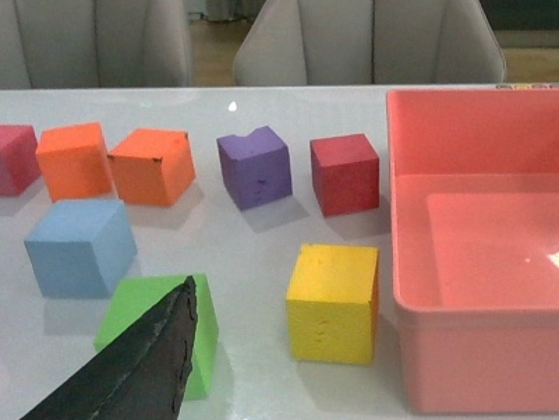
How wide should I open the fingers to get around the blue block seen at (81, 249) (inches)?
3.6 inches.
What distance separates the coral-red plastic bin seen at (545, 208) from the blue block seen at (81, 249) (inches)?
17.2 inches.
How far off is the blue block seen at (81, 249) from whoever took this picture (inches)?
17.5 inches.
